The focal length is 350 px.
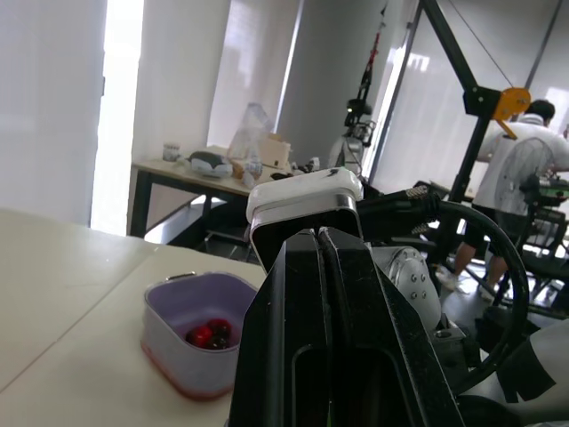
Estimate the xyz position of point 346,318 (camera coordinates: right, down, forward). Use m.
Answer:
(0.011, 0.018, 0.061)

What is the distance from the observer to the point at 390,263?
0.820 ft

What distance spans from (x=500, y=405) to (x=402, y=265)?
148 millimetres

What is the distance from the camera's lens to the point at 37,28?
35.56 inches

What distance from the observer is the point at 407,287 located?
248mm

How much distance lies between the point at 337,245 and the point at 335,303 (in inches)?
0.63

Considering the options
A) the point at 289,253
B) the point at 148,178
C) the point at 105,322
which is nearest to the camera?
the point at 289,253

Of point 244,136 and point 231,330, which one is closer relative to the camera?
point 231,330

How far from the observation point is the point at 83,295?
1.638 feet

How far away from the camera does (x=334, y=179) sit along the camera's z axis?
0.138 meters

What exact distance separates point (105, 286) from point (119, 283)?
2.3 cm

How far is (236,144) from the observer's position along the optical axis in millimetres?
1509

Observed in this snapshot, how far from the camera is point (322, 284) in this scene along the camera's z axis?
2.66 inches

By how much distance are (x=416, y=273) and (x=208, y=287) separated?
12.98 inches

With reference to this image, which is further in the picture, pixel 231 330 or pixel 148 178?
pixel 148 178

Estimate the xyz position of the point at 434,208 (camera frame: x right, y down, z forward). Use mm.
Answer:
(61, -2, 143)

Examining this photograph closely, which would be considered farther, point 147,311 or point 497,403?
point 147,311

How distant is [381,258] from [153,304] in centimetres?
29.6

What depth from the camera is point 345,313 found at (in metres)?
0.062

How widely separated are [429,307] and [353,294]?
219 mm

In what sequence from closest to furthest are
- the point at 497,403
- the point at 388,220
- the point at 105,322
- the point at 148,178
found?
the point at 388,220 → the point at 497,403 → the point at 105,322 → the point at 148,178

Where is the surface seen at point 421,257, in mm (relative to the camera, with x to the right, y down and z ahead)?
(103, 33, 261)

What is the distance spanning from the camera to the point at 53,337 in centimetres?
41.0
